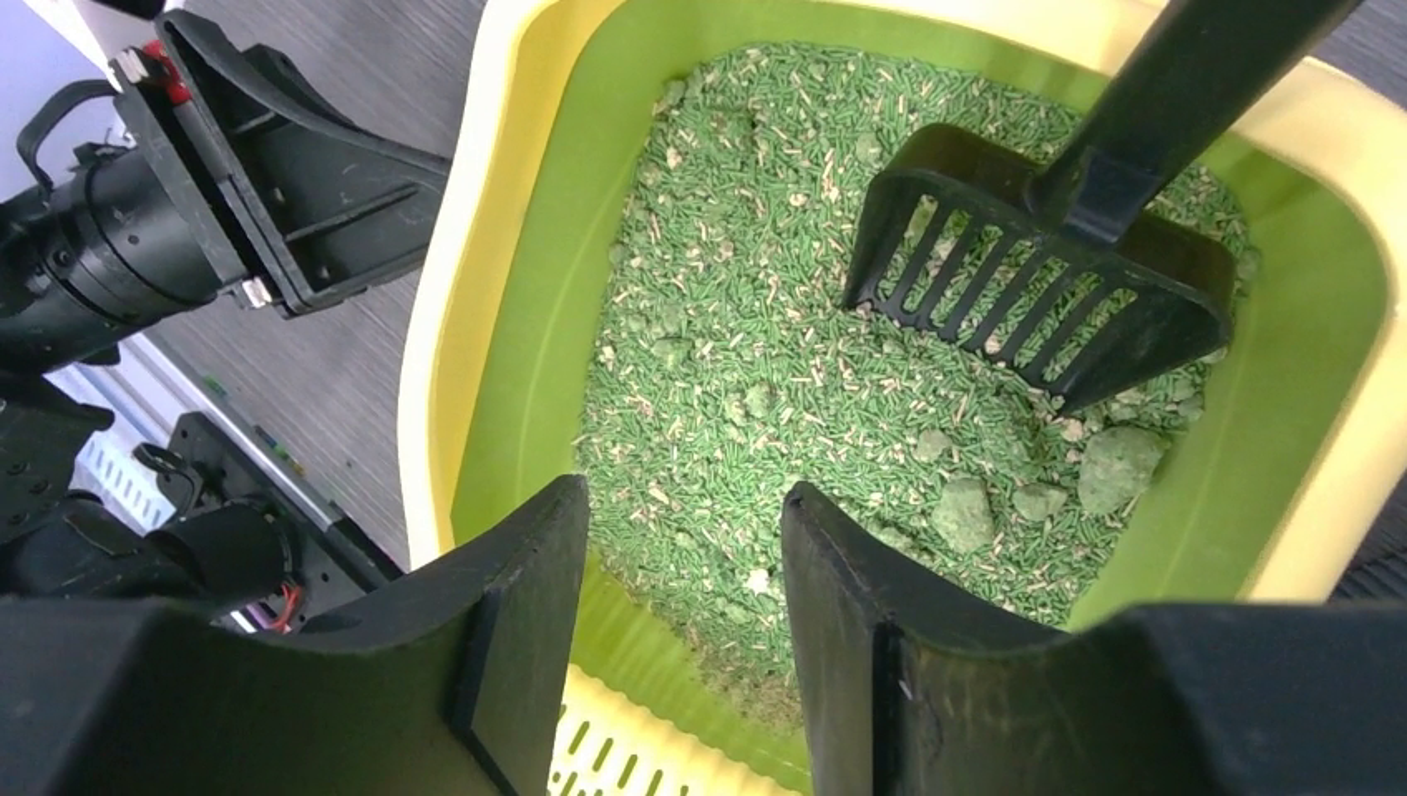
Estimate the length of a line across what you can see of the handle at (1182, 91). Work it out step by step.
Real size ≈ 2.2 cm
Endpoints: (1138, 45), (1221, 131)
Size in pixels = √((1221 - 1138)² + (131 - 45)²) = 120 px
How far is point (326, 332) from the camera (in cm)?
41.9
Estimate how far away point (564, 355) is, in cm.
31.6
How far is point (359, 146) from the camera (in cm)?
24.4
